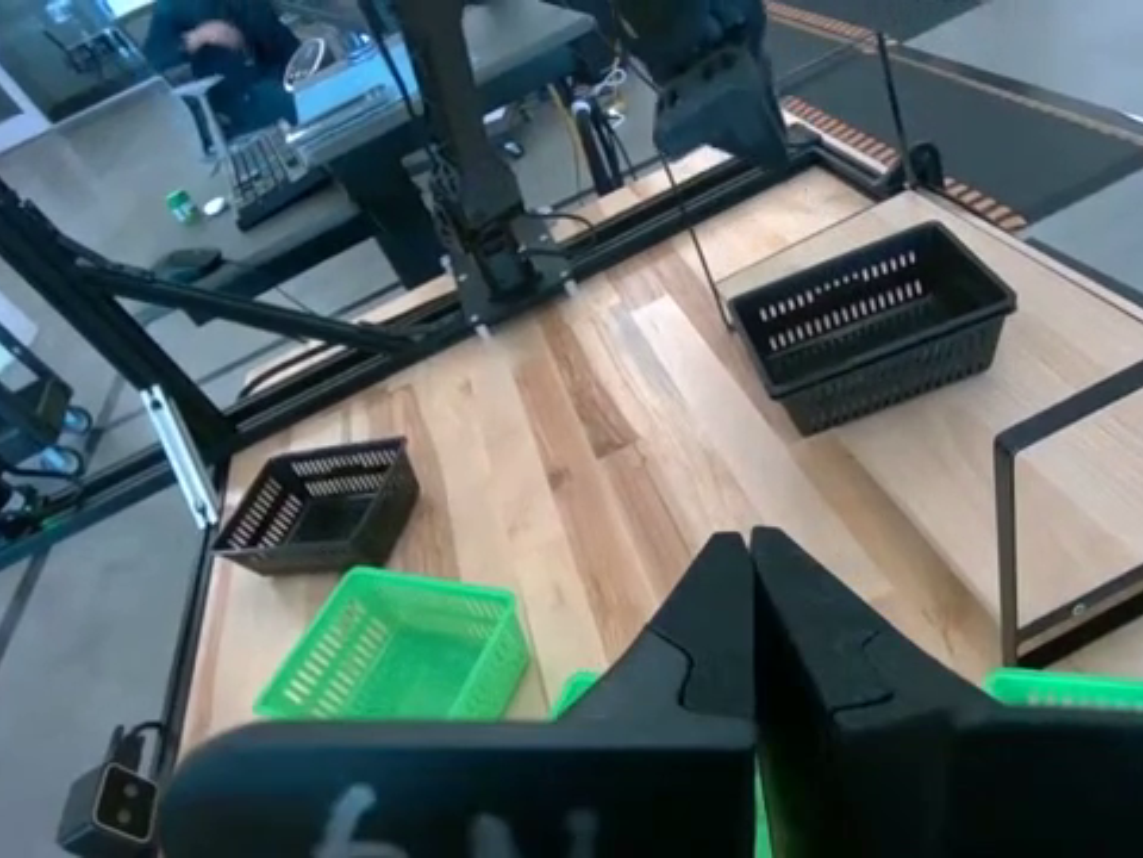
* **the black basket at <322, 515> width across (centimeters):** 17.2
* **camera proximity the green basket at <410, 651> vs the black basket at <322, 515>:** green basket
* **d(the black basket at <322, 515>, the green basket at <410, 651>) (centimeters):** 21.8
